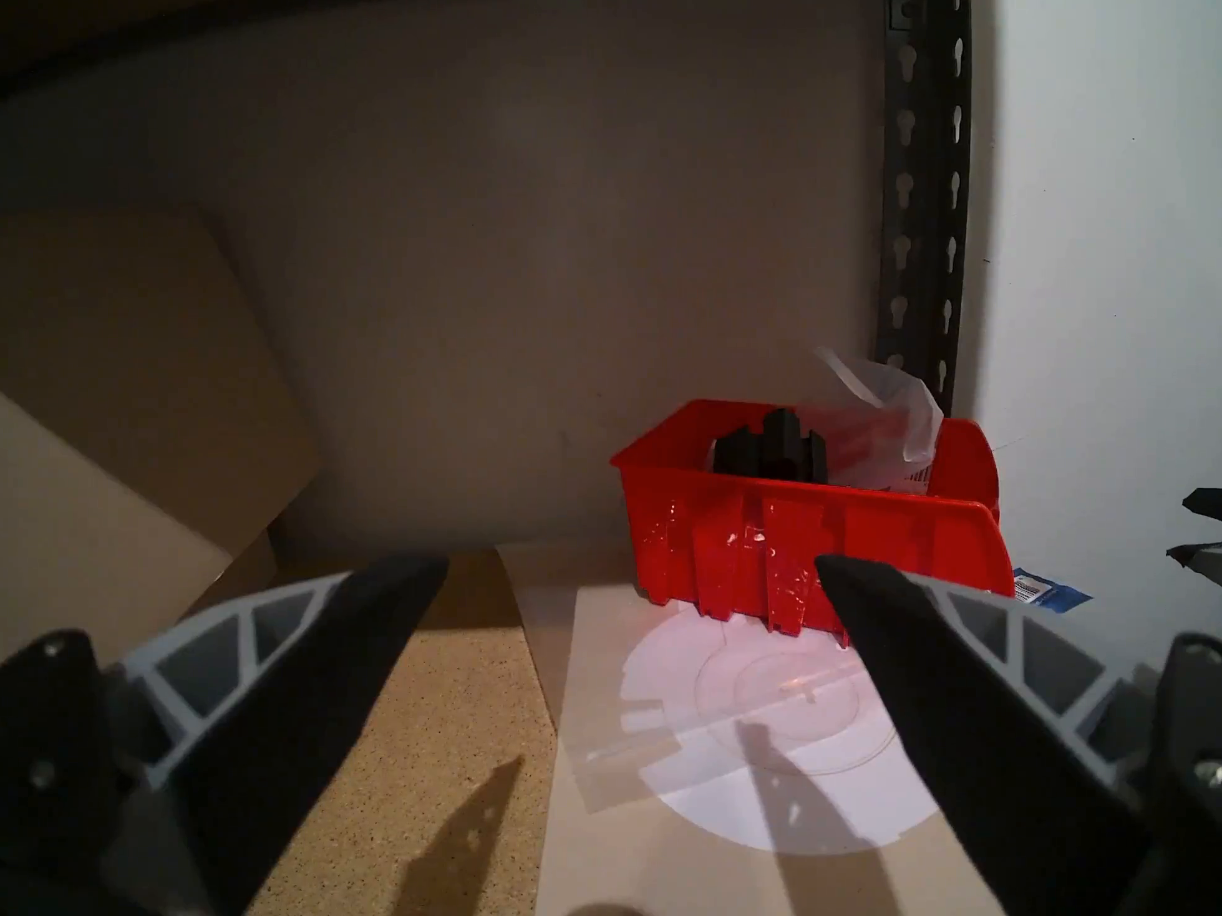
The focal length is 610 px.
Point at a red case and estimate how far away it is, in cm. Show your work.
Pixel: (717, 543)
Edges: (627, 510), (1002, 539)
Size in the image = √((1002 - 627)² + (539 - 510)²) = 376 px
Physical size ≈ 14.5 cm
Distance = focal length · physical size / size in the image = 610 · 14.5 / 376 = 23.5 cm
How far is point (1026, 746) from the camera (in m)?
0.060
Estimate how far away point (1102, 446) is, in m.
0.440
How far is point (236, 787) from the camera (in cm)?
6.0
